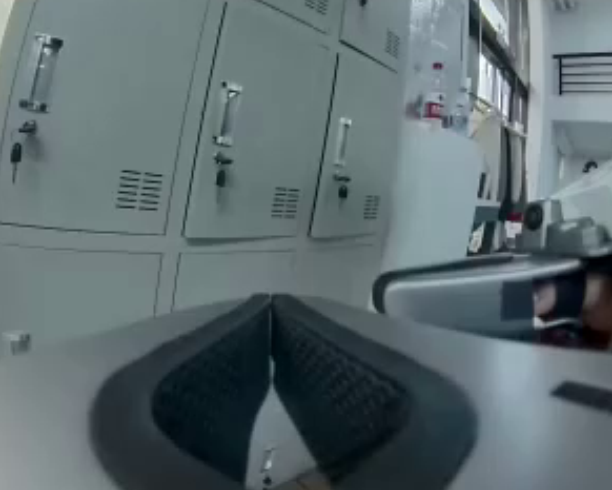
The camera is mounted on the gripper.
The spot at (76, 11) or the spot at (486, 97), which one's closer? -> spot at (76, 11)
Distance of the spot at (129, 13) from the lens (cm)? -> 33.3
Tell me the distance from the camera to the spot at (223, 213). Report lengths in cm. -> 56.0
camera to the spot at (55, 335) distance pls
Report lengths in cm. -> 43.7
depth from camera for the spot at (413, 215)
Report lengths in cm. -> 94.8
